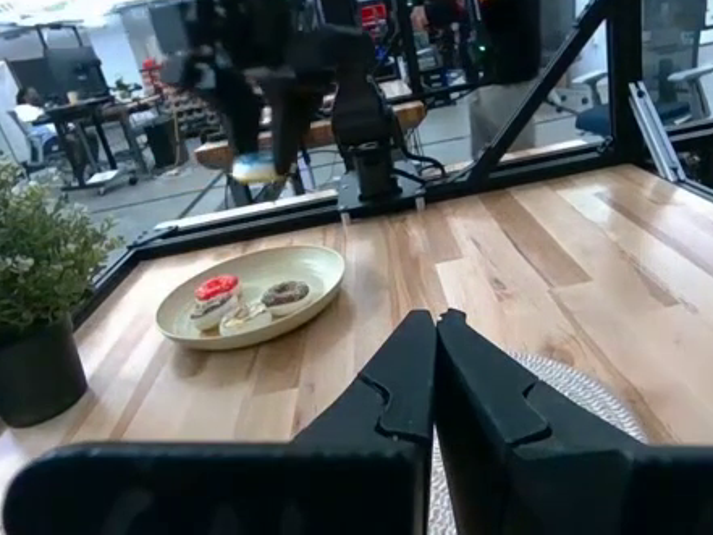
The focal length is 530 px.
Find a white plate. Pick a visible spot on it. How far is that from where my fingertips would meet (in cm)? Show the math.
Where the fingertips would meet: at (440, 340), depth ≈ 11.0 cm
White plate: at (311, 265), depth ≈ 62.5 cm
Ahead = object depth - fingertip depth = 62.5 - 11.0 = 51.5 cm
Right of the fingertips ≈ -10.7 cm
Down from the fingertips ≈ 0.1 cm
Distance = √(ahead² + right² + down²) = √(51.5² + (-10.7)² + 0.1²) = 52.6 cm
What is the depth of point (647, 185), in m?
0.69
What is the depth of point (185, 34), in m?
0.38
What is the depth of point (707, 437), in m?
0.29
